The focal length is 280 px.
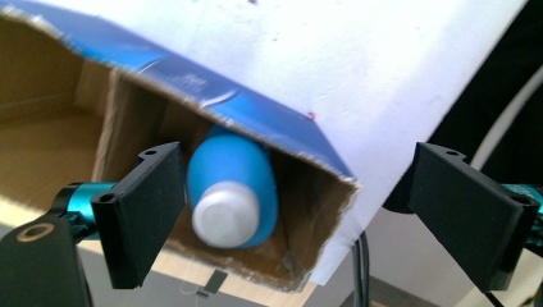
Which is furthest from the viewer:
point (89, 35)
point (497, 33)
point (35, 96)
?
point (497, 33)

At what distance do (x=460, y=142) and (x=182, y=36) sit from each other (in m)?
0.38

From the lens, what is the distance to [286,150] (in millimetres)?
157

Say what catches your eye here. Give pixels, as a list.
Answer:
- box (269,125)

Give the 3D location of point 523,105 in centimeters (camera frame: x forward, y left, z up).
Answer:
(37.2, -33.9, 6.5)

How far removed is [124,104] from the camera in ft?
0.54

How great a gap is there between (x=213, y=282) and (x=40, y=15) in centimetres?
36.5

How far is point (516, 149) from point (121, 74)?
1.603 ft

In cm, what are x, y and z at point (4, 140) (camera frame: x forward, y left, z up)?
(21.2, 20.5, 1.0)

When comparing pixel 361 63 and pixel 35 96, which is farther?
pixel 361 63

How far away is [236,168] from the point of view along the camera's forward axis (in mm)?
154

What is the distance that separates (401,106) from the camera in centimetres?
32.3

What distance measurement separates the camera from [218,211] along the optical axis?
0.14 meters

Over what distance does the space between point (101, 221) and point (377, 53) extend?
0.31 meters

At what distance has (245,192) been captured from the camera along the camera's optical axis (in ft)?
0.47

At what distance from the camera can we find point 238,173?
0.15 meters

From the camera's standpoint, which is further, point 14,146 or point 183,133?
point 183,133

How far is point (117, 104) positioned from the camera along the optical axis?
152 millimetres
